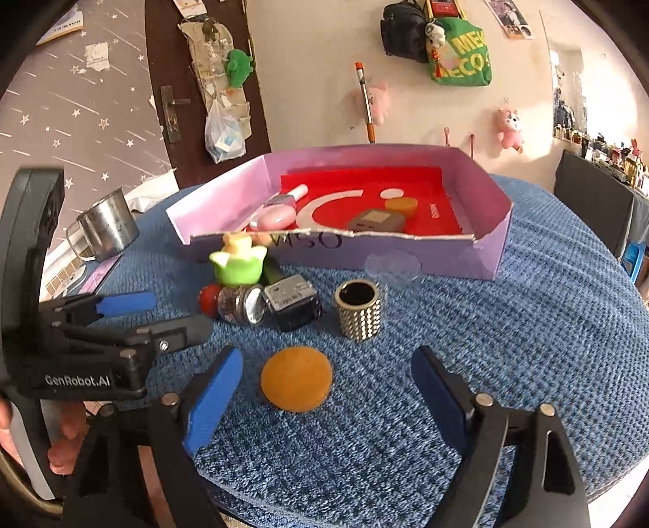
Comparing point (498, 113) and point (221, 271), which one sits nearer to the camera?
point (221, 271)

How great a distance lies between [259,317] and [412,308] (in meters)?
0.110

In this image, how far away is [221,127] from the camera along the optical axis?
0.866 meters

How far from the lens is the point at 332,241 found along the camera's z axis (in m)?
0.186

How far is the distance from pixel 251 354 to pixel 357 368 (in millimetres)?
70

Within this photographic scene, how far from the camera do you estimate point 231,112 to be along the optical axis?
3.086ft

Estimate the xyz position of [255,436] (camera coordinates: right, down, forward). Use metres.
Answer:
(-0.037, 0.082, 0.110)

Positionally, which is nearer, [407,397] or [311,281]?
[407,397]

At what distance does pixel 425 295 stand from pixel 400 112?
4.295ft

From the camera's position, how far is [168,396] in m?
0.066

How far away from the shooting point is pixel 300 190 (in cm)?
34.7

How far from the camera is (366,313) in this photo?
0.139m

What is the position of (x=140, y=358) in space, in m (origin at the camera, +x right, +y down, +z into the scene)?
(-0.074, 0.030, 0.076)

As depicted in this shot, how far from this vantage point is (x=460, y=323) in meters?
0.147

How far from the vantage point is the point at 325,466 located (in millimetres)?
95

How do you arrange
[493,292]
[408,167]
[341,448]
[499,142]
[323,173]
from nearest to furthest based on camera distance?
[341,448] → [493,292] → [408,167] → [323,173] → [499,142]

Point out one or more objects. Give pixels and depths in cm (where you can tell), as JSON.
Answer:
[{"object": "metal mug", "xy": [105, 231]}, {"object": "clear lid", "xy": [393, 264]}, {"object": "red floor", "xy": [415, 186], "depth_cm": 32.9}, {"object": "dark square bottle", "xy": [290, 306], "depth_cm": 15.8}, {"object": "orange puff", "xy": [296, 384], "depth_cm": 11.7}, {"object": "green flower toy", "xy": [237, 262], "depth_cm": 18.0}]

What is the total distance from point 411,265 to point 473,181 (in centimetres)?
16.2
